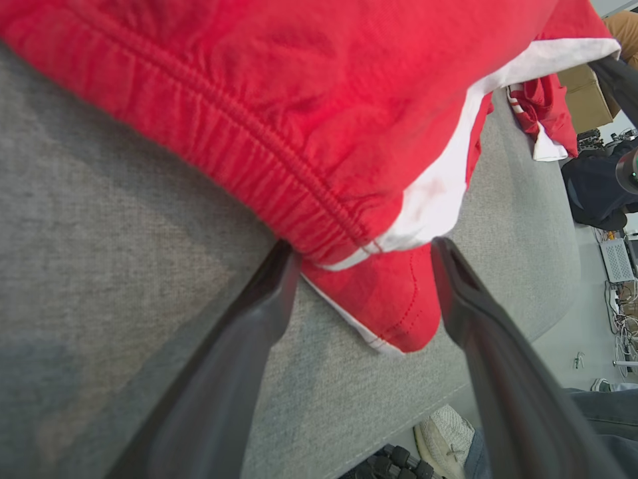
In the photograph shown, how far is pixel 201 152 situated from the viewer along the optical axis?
3.11 inches

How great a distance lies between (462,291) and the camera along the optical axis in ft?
0.266

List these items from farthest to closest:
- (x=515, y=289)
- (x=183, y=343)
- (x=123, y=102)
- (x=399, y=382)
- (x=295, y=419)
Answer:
1. (x=515, y=289)
2. (x=399, y=382)
3. (x=295, y=419)
4. (x=183, y=343)
5. (x=123, y=102)

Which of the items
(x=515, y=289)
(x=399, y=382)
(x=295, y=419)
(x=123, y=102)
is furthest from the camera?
(x=515, y=289)

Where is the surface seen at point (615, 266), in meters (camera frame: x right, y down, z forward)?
(2.087, 0.196, 2.032)

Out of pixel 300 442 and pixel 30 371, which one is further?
pixel 300 442

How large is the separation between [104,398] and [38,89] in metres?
0.074

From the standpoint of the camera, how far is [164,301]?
0.299 feet

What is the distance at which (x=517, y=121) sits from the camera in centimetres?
30.9

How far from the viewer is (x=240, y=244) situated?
0.106 m

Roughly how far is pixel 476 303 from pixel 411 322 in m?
0.064

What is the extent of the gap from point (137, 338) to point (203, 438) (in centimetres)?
3.9

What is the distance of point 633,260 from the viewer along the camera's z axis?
2.047 meters

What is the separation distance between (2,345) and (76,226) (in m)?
0.028

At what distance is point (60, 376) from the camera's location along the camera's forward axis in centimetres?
7.6

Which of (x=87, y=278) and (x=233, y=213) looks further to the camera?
(x=233, y=213)

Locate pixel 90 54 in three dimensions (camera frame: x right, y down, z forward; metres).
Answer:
(-0.046, -0.037, 0.067)

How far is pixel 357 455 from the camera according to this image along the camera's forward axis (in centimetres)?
13.7

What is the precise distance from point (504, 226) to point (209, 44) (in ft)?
0.791

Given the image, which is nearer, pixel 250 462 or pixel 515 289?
pixel 250 462

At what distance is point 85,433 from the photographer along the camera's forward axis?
78mm

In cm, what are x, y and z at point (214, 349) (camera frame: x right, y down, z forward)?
(-2.2, 2.3, 7.0)

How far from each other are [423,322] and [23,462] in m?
0.129
